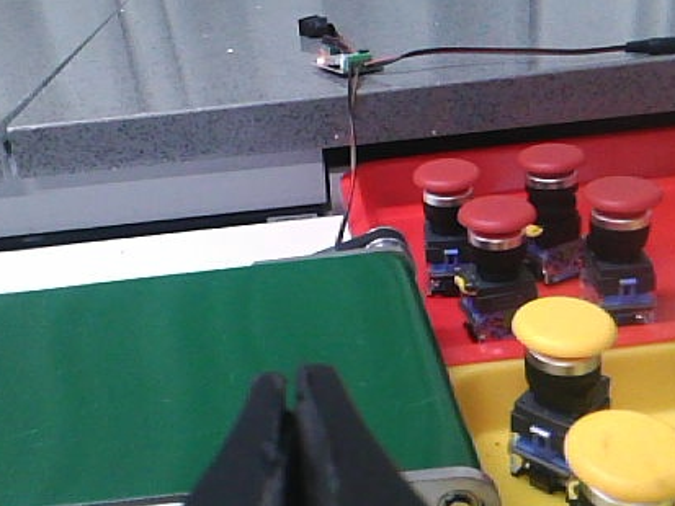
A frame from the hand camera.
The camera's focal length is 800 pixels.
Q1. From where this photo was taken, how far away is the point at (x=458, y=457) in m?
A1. 0.277 m

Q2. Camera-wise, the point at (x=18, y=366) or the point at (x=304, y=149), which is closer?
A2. The point at (x=18, y=366)

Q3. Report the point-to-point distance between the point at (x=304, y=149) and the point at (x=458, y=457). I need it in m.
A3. 0.329 m

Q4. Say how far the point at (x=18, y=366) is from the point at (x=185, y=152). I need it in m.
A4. 0.251 m

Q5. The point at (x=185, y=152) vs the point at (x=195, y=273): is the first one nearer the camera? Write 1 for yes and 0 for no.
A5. 0

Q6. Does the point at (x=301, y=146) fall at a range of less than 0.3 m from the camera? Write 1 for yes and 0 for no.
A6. 0

